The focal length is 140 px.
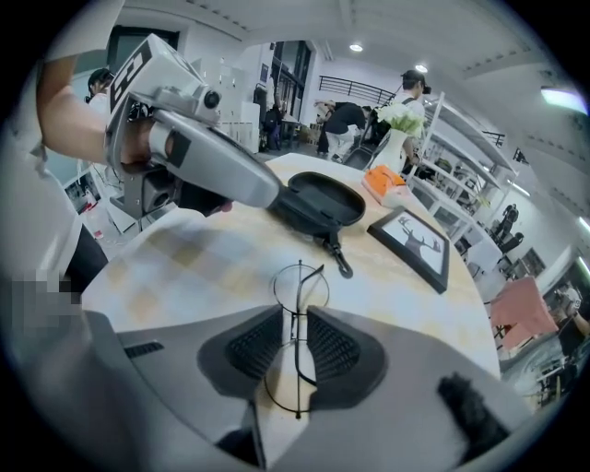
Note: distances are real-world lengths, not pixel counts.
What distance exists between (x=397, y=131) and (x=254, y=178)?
538 mm

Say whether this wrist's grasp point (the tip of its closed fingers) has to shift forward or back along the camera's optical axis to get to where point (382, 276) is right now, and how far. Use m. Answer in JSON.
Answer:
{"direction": "forward", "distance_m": 0.051}

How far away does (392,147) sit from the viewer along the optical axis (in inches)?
14.56

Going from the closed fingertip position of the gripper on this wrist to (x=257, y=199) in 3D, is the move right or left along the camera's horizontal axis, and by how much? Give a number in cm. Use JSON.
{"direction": "left", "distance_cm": 1.9}

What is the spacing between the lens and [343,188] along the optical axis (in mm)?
242

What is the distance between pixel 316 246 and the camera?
180 millimetres

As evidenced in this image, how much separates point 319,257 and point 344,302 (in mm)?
60

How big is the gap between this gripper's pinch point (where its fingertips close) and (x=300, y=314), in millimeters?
21

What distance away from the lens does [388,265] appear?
17.2 cm

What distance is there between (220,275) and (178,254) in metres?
0.07

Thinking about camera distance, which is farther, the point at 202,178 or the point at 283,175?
the point at 283,175

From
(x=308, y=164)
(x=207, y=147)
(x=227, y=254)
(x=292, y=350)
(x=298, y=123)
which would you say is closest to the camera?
(x=207, y=147)

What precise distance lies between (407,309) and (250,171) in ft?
0.68

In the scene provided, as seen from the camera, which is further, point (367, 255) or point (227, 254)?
point (367, 255)

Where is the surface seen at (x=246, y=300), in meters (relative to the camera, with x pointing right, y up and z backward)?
(-0.047, -0.058, -0.117)

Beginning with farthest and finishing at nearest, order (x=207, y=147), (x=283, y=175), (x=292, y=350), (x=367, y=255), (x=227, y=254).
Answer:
1. (x=283, y=175)
2. (x=367, y=255)
3. (x=227, y=254)
4. (x=292, y=350)
5. (x=207, y=147)

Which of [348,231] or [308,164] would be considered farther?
[308,164]

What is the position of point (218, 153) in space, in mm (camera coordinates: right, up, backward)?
(-46, 49, -67)

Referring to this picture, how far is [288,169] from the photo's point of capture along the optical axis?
0.41m

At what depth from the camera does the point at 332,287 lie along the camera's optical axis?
0.458 feet

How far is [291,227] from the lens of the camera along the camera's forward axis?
20.0cm

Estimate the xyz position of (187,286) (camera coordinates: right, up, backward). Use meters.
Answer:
(-0.110, -0.049, -0.114)

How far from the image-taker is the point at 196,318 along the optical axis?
3.75 inches

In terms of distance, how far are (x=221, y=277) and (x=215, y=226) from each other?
88 millimetres

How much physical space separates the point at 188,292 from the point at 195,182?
105 mm

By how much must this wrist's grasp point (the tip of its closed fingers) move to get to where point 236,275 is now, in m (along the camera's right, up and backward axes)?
(-0.056, 0.014, -0.027)

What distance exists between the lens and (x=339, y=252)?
6.54 inches
